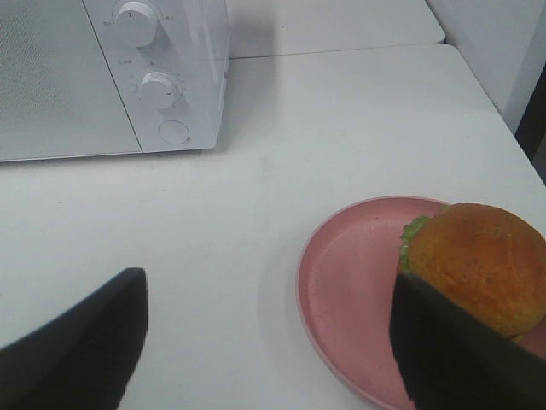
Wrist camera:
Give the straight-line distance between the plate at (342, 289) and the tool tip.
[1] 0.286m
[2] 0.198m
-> [1] 0.286m
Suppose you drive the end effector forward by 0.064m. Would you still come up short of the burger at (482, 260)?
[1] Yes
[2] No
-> [1] Yes
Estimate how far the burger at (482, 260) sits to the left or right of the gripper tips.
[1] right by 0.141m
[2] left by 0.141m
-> [1] right by 0.141m
